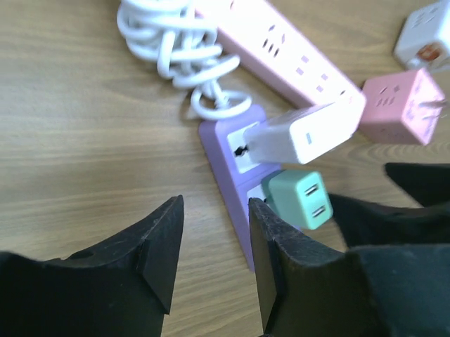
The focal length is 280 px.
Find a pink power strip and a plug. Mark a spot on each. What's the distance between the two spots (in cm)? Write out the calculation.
Pink power strip: at (274, 50), depth: about 22.8 cm
Plug: at (405, 101), depth: about 26.7 cm
Gap in the image plane: about 13.9 cm
Depth gap = 26.7 - 22.8 = 3.9 cm
Total distance = sqrt(gap in the image plane^2 + depth gap^2) = sqrt(13.9^2 + 3.9^2) = 14.4 cm
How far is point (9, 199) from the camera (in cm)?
18.2
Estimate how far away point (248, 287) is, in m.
0.274
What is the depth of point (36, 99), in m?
0.184
